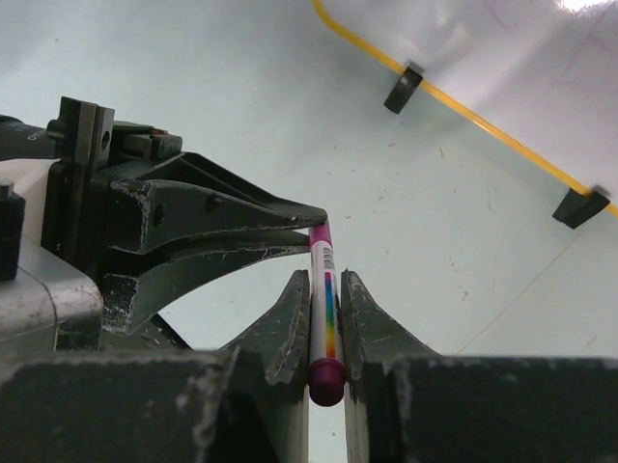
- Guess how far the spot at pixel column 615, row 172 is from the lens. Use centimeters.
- 26.1 centimeters or so.
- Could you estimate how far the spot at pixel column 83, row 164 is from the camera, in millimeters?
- About 127 millimeters.
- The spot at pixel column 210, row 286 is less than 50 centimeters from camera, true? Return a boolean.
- True
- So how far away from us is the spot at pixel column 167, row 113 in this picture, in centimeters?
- Close to 31.8 centimeters.
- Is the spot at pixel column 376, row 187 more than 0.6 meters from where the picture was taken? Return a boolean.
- False
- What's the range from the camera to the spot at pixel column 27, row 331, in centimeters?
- 7.7 centimeters or so.
